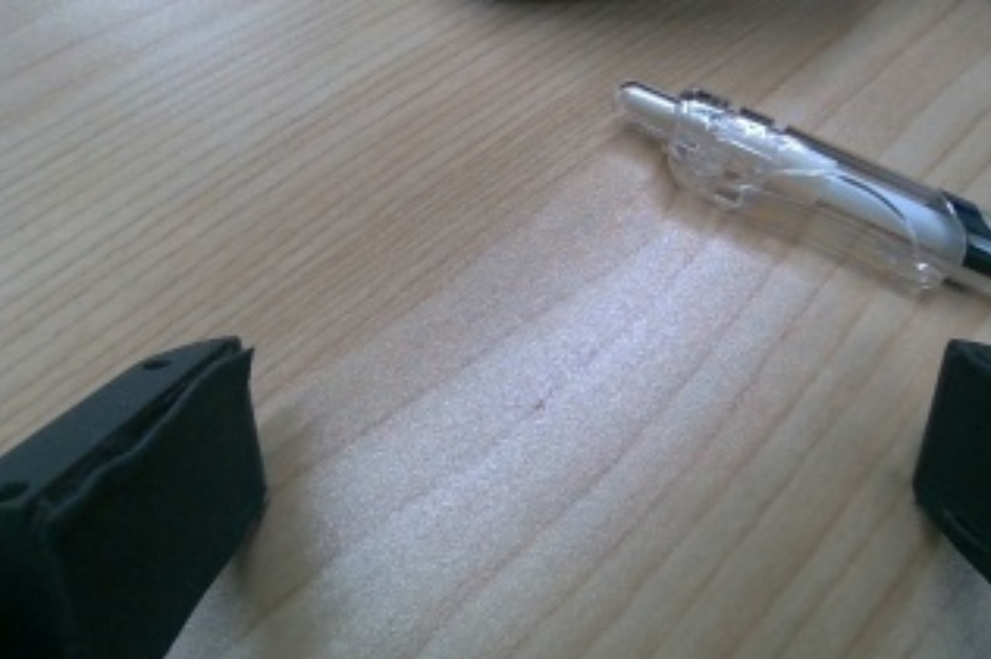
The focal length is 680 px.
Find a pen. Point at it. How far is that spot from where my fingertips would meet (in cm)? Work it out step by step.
Where the fingertips would meet: at (607, 415), depth ≈ 11.2 cm
Pen: at (769, 174), depth ≈ 11.0 cm
Ahead = object depth - fingertip depth = 11.0 - 11.2 = -0.2 cm
Right of the fingertips ≈ 2.6 cm
Down from the fingertips ≈ -3.9 cm
Distance = √(ahead² + right² + down²) = √((-0.2)² + 2.6² + (-3.9)²) = 4.7 cm
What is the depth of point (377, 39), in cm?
13.0
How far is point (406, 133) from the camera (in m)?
0.121
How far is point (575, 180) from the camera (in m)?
0.117
